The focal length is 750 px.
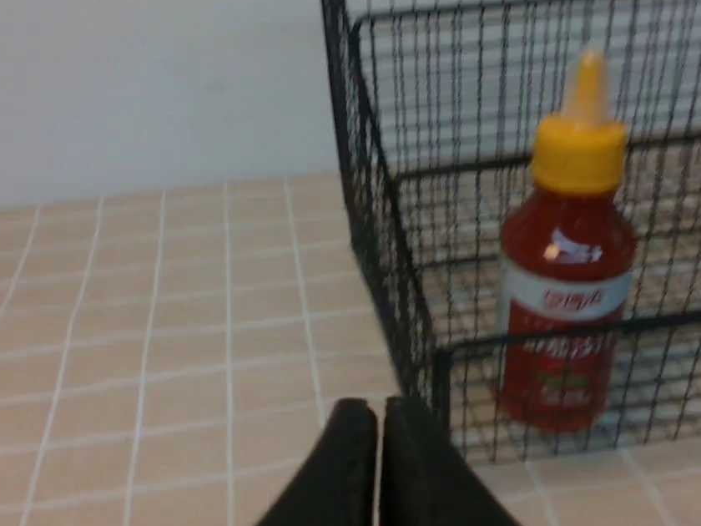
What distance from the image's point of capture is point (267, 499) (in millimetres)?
354

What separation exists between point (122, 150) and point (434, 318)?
11.59 inches

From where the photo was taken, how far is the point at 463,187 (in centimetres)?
58.0

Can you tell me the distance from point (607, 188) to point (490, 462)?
0.514 feet

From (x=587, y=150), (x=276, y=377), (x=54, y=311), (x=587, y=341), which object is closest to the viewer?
(x=587, y=150)

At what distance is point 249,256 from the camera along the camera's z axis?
527 mm

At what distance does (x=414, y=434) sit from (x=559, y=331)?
0.180m

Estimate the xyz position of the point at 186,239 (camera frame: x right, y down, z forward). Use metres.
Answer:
(-0.119, -0.017, 0.549)

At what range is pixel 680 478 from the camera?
35.1 cm

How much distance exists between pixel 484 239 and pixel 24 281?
316 mm

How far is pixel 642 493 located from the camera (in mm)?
345

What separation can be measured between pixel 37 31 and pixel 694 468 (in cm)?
49.5

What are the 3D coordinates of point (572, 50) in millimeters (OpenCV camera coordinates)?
(173, -166, 589)

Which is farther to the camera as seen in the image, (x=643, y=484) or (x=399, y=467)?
(x=643, y=484)

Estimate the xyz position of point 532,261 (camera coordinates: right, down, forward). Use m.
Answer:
(0.068, 0.000, 0.282)

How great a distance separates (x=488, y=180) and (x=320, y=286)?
17.8 cm

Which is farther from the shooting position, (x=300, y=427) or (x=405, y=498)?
(x=300, y=427)

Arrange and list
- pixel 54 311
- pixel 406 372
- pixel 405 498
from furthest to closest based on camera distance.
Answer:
pixel 54 311 > pixel 406 372 > pixel 405 498

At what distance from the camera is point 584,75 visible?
260 millimetres

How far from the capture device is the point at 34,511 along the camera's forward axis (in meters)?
0.358

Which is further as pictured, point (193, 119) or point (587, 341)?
point (193, 119)

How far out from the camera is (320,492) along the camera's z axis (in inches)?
3.38

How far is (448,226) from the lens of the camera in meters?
0.535
